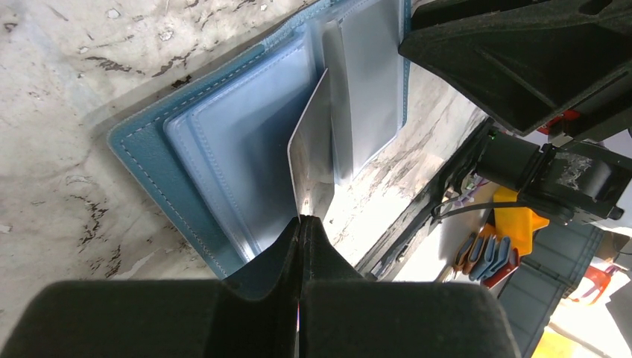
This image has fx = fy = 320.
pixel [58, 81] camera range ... 8.1 cm
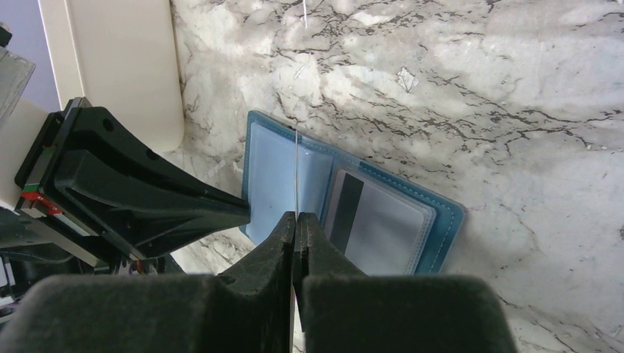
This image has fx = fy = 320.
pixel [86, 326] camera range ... 3.0 cm
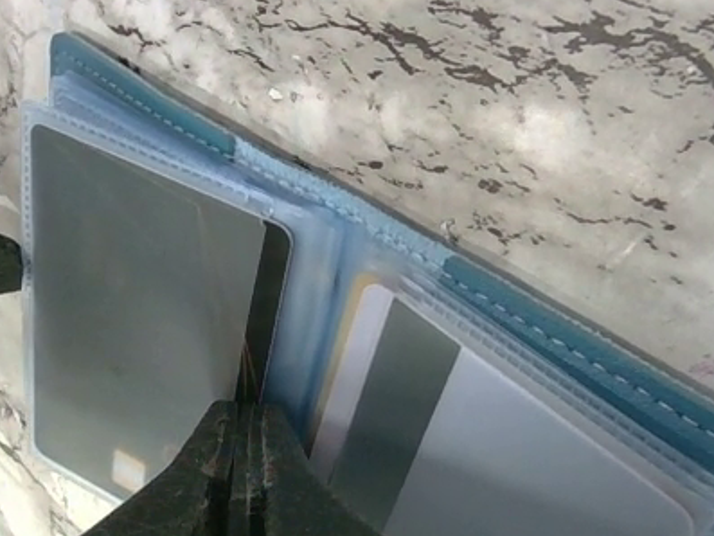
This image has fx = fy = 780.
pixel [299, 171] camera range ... 12.8 cm
